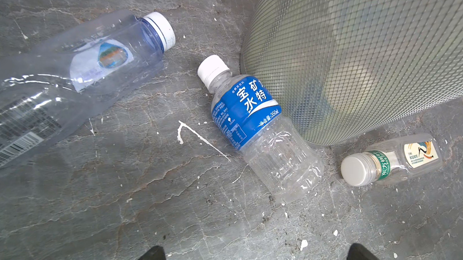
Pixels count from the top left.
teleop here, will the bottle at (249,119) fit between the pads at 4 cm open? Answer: Nope
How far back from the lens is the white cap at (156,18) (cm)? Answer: Approx. 19 cm
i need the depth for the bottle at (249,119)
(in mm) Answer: Approx. 179 mm
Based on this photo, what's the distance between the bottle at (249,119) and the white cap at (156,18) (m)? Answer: Approx. 0.13 m
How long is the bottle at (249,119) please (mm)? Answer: Approx. 160 mm
